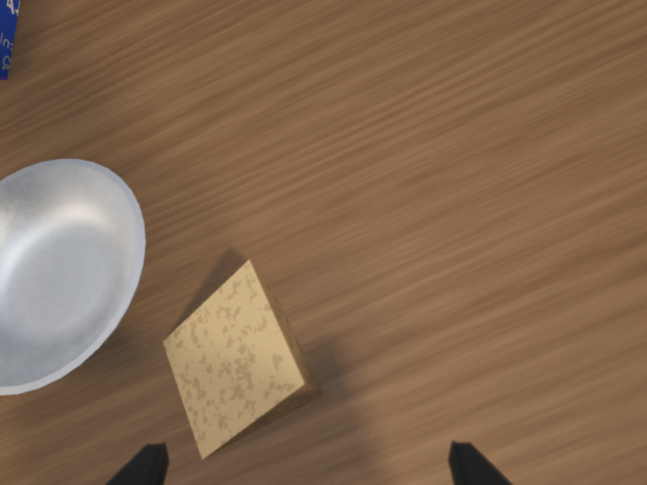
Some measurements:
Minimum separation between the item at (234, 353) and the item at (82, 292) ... 0.018 m
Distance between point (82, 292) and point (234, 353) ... 0.082 m
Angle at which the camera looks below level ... 64 degrees
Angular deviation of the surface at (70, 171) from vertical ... 29 degrees
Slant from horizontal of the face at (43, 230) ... 19 degrees
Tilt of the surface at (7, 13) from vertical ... 0 degrees
